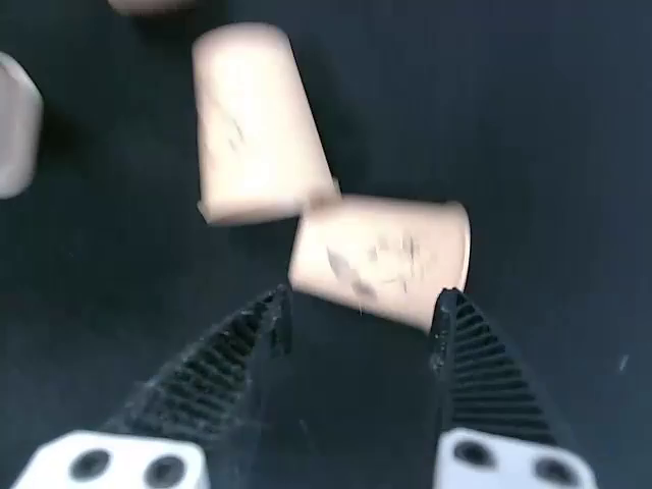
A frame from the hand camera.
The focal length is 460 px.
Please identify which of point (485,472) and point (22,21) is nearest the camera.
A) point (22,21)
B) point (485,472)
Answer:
B) point (485,472)
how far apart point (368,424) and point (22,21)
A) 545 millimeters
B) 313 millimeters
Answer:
B) 313 millimeters
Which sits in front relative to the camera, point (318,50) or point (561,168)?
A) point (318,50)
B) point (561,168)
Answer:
A) point (318,50)
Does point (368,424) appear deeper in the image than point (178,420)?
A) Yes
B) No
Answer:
A) Yes
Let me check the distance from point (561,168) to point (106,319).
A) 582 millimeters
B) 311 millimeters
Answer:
B) 311 millimeters
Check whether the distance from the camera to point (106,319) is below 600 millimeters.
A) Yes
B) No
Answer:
A) Yes
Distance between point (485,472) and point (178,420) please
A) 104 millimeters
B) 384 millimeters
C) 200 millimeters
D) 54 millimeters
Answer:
D) 54 millimeters
